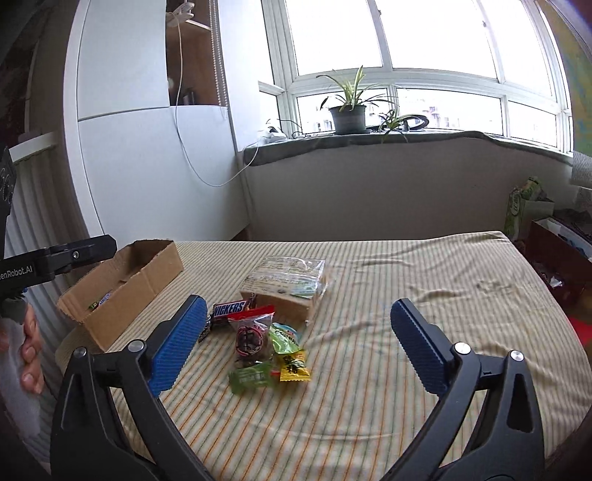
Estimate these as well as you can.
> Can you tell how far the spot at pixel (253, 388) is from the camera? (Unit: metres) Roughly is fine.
0.18
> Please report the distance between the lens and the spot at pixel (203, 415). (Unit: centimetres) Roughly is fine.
15
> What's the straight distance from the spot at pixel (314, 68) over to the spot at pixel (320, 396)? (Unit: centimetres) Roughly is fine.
167
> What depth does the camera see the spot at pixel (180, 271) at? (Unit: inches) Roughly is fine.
16
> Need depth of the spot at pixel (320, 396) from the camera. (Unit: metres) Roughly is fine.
0.17
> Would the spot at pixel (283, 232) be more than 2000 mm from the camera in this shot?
no
